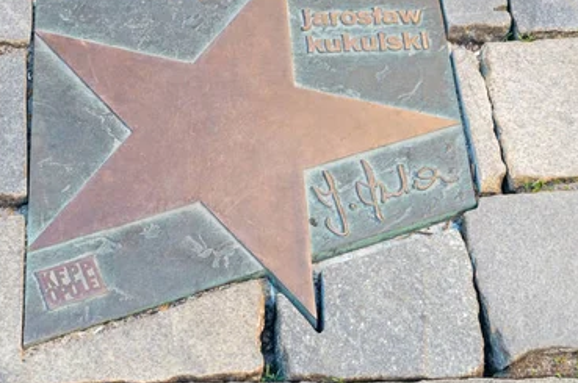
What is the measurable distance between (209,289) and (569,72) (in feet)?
4.13

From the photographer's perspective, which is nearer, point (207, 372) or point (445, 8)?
point (207, 372)

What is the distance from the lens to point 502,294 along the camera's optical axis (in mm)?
2300

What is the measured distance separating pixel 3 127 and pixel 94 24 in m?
0.41

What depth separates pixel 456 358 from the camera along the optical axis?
2232 millimetres

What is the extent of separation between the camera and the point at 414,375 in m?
2.21

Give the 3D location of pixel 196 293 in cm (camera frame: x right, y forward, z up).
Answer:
(-24, 223, -26)

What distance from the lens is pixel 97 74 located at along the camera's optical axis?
2.41 meters

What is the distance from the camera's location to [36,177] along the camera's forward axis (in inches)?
90.7

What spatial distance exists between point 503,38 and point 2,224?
1.59m

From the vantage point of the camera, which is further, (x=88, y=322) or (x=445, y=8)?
(x=445, y=8)

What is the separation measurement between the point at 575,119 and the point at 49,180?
150 cm

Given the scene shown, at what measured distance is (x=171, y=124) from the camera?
2.35m

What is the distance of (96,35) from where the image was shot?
2.49 metres

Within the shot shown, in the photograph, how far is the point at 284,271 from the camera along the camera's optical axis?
2.25m

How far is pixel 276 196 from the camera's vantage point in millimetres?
2301

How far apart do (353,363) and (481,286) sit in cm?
40

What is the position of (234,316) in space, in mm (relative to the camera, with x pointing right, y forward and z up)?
(-142, 2234, -322)

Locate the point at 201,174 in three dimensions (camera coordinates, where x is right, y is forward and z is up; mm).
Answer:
(-235, 2298, 46)

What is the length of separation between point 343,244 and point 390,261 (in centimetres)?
13
